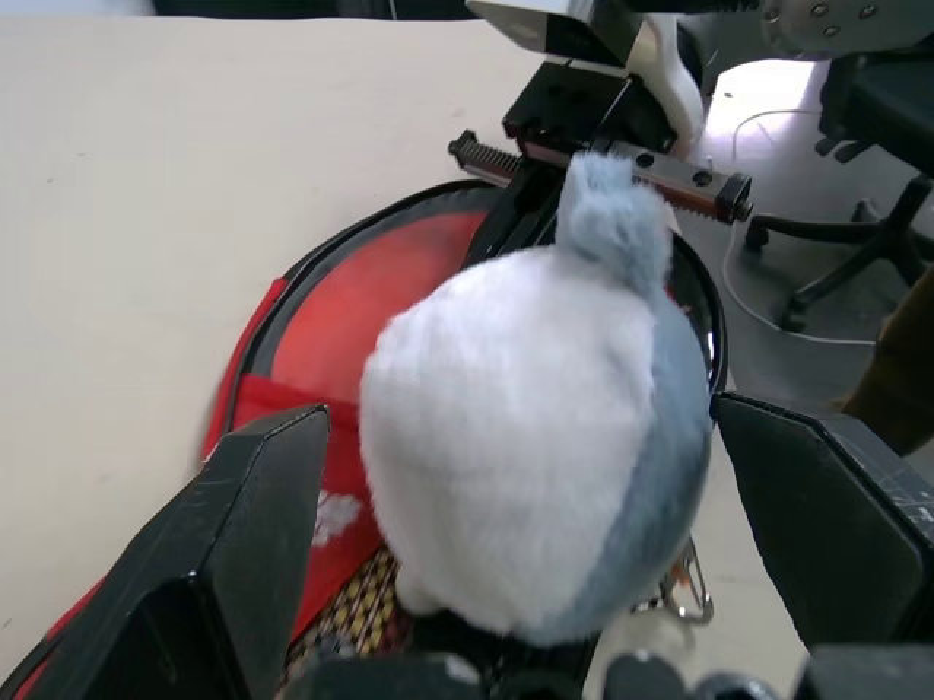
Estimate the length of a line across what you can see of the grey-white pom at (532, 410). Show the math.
Physical size ≈ 6.1 cm
Opposite edges: (492, 260), (593, 633)
Size in the image = √((593 - 492)² + (633 - 260)²) = 386 px
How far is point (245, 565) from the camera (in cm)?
6.5
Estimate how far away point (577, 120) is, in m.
0.175
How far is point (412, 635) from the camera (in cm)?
13.0
